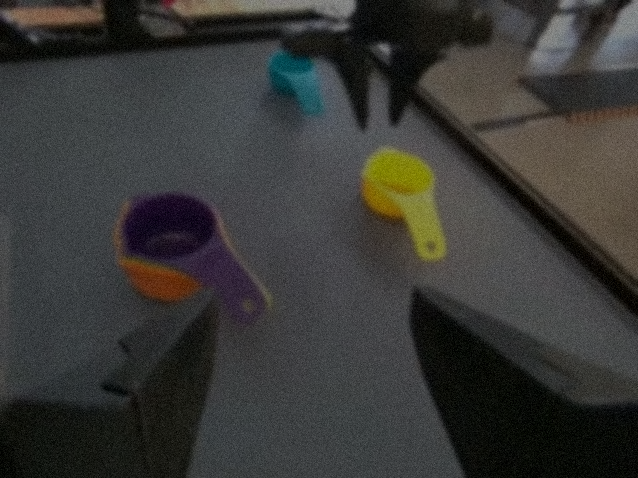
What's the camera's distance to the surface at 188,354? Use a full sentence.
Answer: The surface at 188,354 has a depth from the camera of 3.1 inches.
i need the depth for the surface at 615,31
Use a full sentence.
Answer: The surface at 615,31 sits 129.2 inches from the camera.
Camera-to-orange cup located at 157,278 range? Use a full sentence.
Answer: In camera coordinates, the orange cup located at 157,278 has a depth of 12.8 inches.
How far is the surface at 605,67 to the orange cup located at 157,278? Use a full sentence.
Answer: The Euclidean distance from the surface at 605,67 to the orange cup located at 157,278 measures 131.1 inches.
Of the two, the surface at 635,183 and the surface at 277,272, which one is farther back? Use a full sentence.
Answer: When the surface at 635,183 and the surface at 277,272 are compared by camera distance, the farther is the surface at 635,183.
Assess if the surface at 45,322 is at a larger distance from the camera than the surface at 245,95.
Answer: No
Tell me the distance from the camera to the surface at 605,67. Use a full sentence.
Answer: The estimated depth of the surface at 605,67 from the camera is 111.2 inches.
